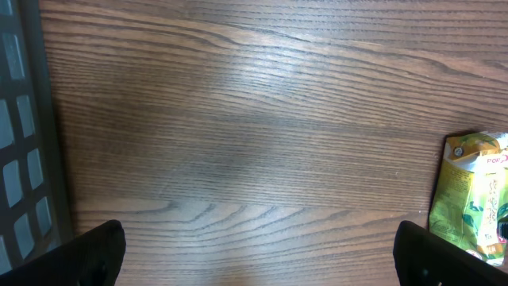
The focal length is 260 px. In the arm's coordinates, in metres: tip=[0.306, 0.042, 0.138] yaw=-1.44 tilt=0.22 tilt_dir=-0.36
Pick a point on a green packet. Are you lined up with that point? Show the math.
Green packet: at (470, 206)
Spot straight below the gripper: (237, 137)
Error right in the picture ≈ 0.228 m
Error up in the picture ≈ -0.066 m
Picture right, in the arm's axes = (cos(yaw), sin(yaw)) = (cos(-1.44), sin(-1.44)) = (0.130, -0.991)
Picture up, in the arm's axes = (-sin(yaw), cos(yaw)) = (0.991, 0.130)
Move = error right × picture right + error up × picture up = 0.228 × (0.130, -0.991) + (-0.066) × (0.991, 0.130) = (-0.036, -0.235) m
New position = tip + move = (0.306, 0.042) + (-0.036, -0.235) = (0.270, -0.193) m
Length of the move = √((-0.036)² + (-0.235)²) = 0.238 m
Lined up (within 0.02 m)? 0.238 ≥ 0.02, so no
